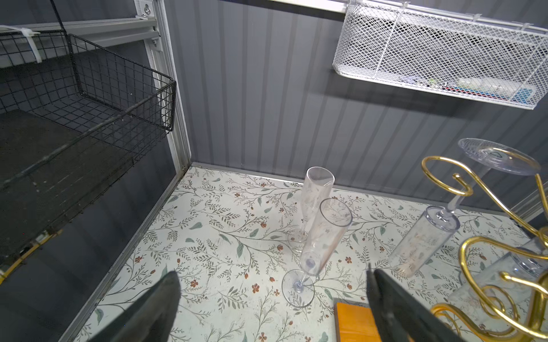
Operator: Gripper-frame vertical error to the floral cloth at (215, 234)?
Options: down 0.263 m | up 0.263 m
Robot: down 0.263 m
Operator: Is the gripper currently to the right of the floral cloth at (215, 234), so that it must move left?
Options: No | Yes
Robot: Yes
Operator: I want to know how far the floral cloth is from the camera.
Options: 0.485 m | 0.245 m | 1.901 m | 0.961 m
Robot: 0.485 m
